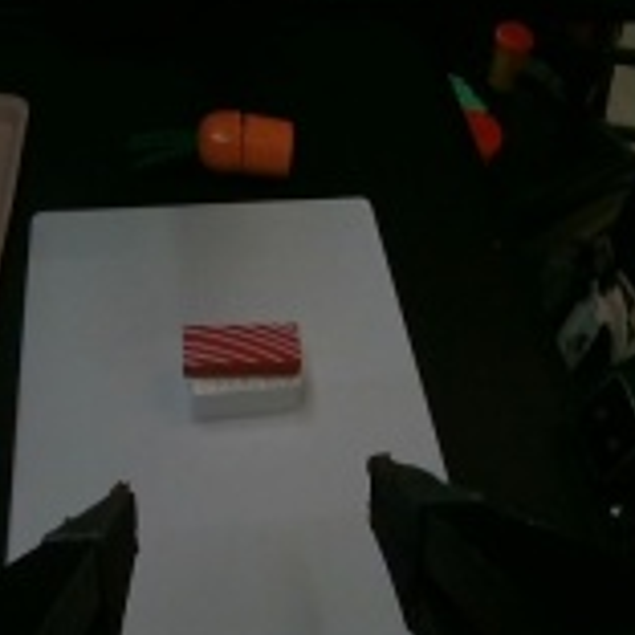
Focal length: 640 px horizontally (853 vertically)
(1) Any idea how far point (177,482) is from point (254,502)? I need it in inches. A rough figure will do.
Solution: 2
(2) Distance of point (254,502) from the lens? I need it in inches. A rough figure will do.
Solution: 14
(3) Give me the depth of point (177,482). I need it in inches. A rough figure will do.
Solution: 14
(4) Looking at this photo, what's the depth of point (148,258)? I need it in inches. A rough figure will do.
Solution: 17
(5) Does point (136,409) sit beyond the 10 in mark from the camera? Answer yes or no.
Solution: Yes
(6) Estimate the true distance between point (148,258) and point (254,221). I need it in inches. A rough figure will do.
Solution: 3
